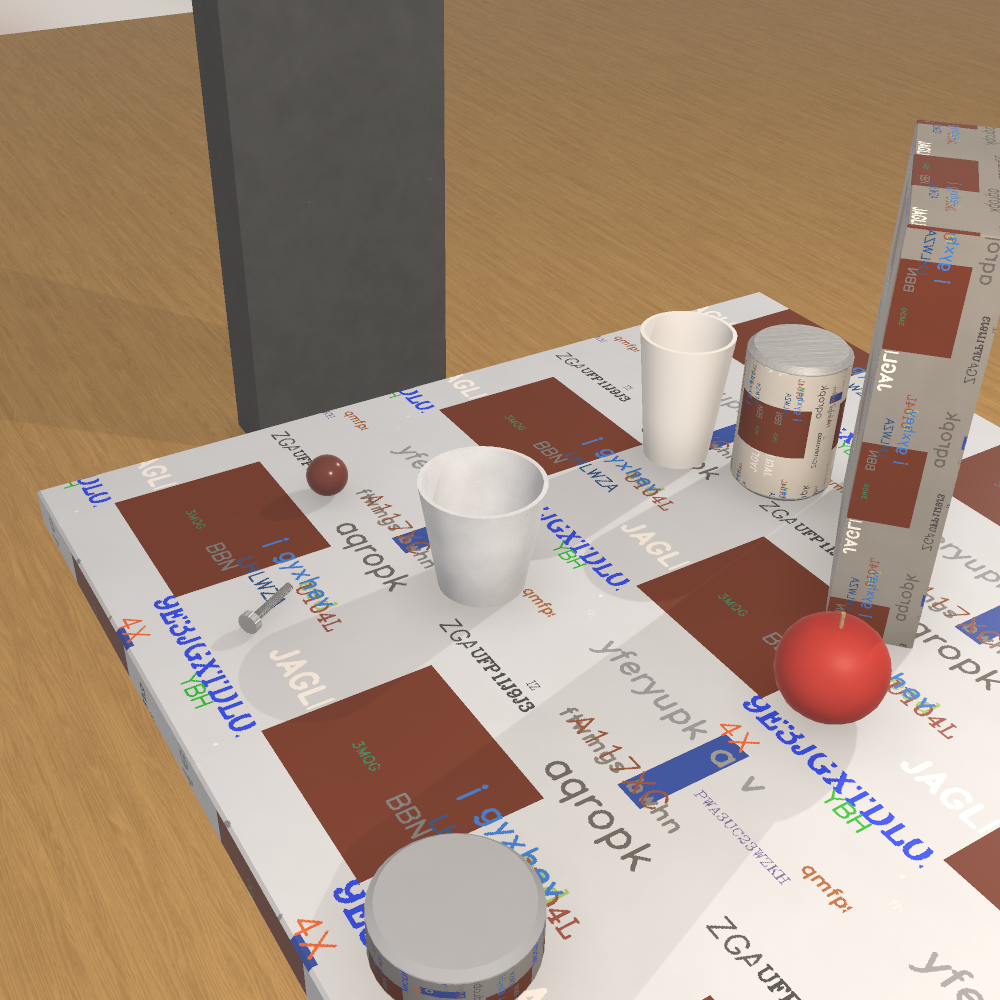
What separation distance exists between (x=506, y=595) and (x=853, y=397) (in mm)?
402

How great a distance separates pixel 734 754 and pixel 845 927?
122mm

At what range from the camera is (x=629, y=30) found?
4974mm

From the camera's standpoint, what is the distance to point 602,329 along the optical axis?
2.855m

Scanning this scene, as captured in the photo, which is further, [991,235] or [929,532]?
[929,532]

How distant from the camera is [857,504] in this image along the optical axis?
759 mm

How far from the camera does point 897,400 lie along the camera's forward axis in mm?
716

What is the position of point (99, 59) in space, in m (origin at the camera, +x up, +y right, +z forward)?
(1.546, -1.405, 4.515)

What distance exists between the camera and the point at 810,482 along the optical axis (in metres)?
0.927

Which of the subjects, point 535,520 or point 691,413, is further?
point 691,413

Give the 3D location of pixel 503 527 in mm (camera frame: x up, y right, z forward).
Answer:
(-17, 2, 783)

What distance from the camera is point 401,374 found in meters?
2.481

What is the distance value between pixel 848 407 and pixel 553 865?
1.770 feet

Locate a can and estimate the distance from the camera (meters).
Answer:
[455, 920], 0.587 meters

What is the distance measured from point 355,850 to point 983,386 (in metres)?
2.316

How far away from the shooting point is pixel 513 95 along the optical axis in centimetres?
426.0

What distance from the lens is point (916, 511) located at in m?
0.750

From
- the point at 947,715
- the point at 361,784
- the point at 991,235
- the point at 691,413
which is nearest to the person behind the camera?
the point at 991,235

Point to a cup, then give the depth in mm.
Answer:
[482, 544], 790 mm
